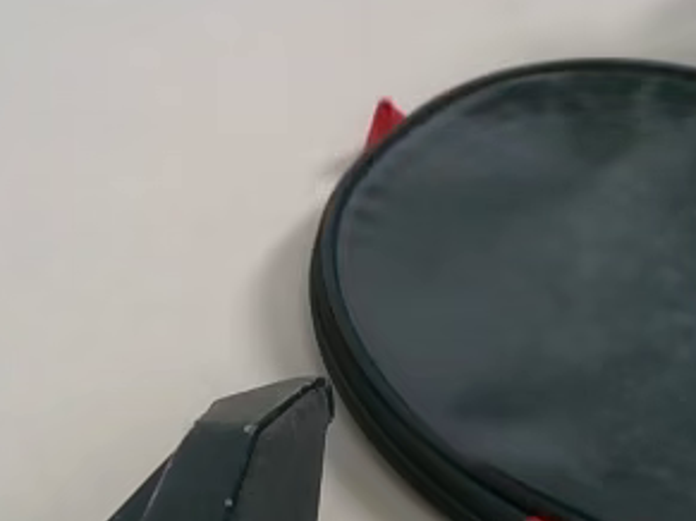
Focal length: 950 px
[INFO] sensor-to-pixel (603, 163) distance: 10.2 inches
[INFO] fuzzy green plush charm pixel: not found
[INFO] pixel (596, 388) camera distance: 7.7 inches
